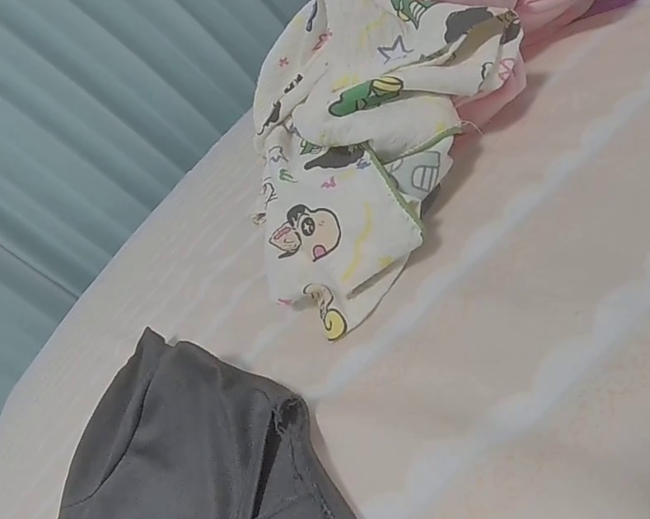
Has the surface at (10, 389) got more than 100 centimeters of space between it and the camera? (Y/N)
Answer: Y
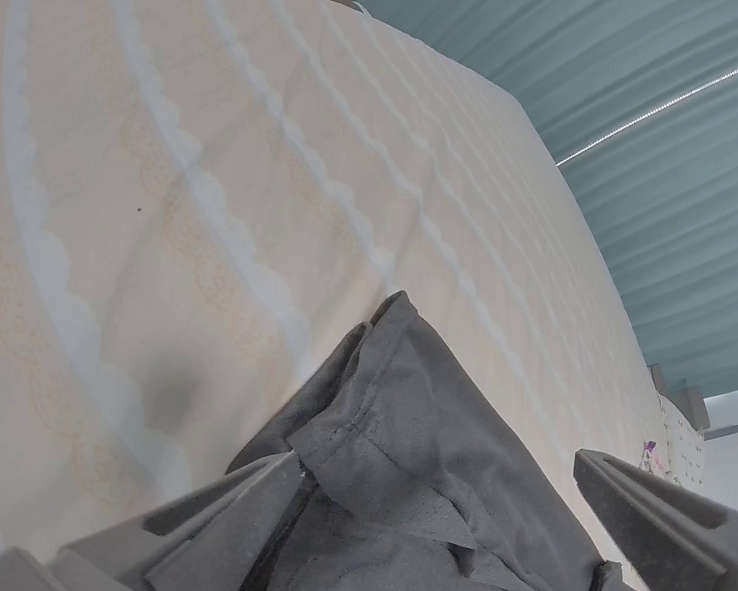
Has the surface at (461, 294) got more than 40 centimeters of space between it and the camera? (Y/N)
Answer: N
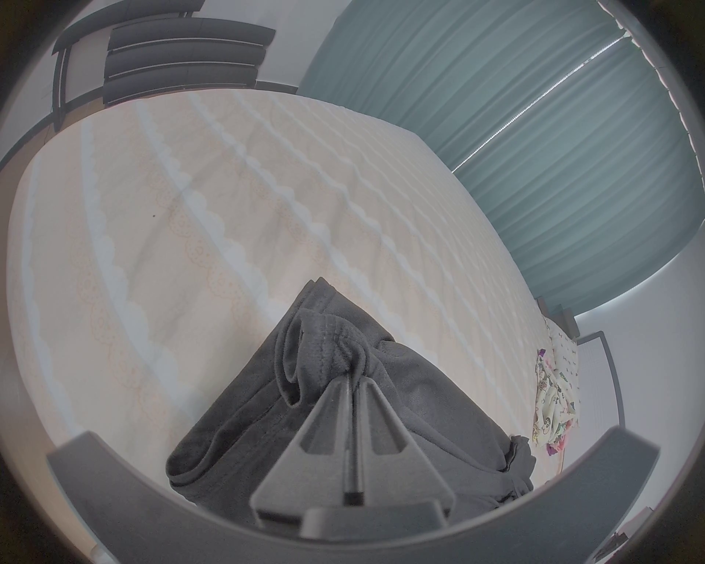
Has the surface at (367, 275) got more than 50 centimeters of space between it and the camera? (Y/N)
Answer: N
